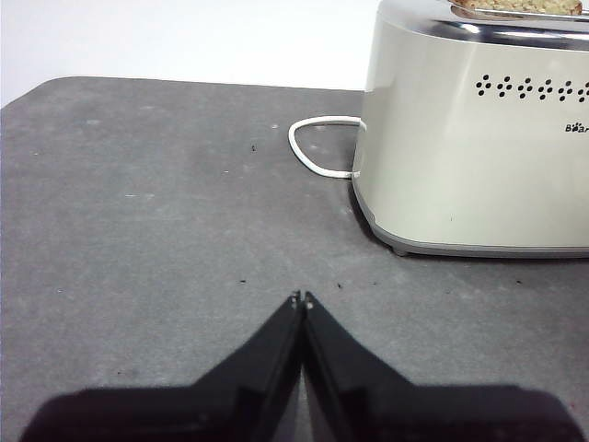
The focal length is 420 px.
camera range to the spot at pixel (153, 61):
70.9 centimetres.
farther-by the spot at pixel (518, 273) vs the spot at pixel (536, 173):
4.9 centimetres.
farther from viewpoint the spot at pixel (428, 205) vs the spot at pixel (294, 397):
The spot at pixel (428, 205).
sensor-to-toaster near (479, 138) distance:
28.5 centimetres.
